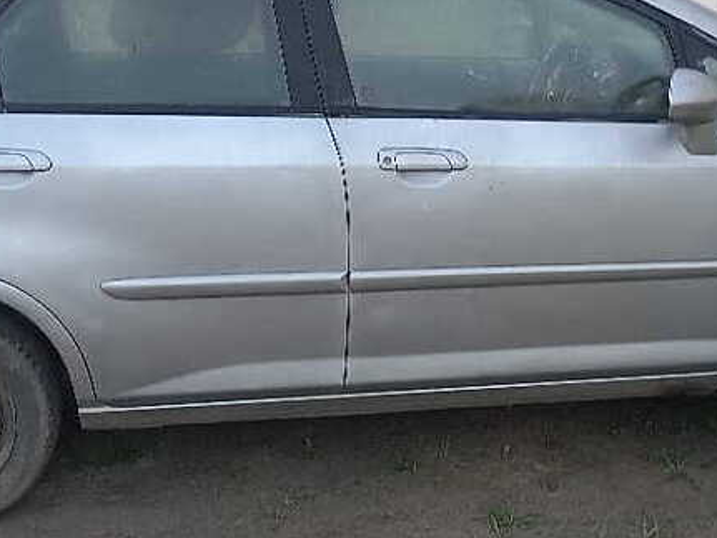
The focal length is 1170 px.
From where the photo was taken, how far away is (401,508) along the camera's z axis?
11.1ft

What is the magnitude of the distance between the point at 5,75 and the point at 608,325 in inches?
70.7

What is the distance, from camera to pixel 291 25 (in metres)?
3.17

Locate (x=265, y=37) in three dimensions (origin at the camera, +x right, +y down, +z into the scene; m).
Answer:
(-0.25, -0.63, 3.17)

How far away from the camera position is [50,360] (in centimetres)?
323

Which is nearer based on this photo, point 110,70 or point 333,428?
point 110,70

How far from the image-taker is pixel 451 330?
3.27 metres

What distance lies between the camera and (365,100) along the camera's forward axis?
10.4 ft

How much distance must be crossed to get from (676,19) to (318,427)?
1712 mm

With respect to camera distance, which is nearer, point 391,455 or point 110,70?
point 110,70

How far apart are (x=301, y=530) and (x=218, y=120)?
1.15 m

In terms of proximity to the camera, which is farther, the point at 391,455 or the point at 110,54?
the point at 391,455

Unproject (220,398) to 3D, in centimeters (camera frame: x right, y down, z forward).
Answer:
(-38, 36, 327)

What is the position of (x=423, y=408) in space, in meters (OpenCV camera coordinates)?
(0.19, 0.40, 3.42)

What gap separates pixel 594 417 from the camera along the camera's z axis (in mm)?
3936

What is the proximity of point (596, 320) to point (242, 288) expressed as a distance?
1014 mm

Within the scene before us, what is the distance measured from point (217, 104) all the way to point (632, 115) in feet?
3.80

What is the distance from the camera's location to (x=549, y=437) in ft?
12.4

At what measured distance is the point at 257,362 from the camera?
324 centimetres

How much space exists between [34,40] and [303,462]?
151 cm

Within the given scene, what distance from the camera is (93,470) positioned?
3.63m
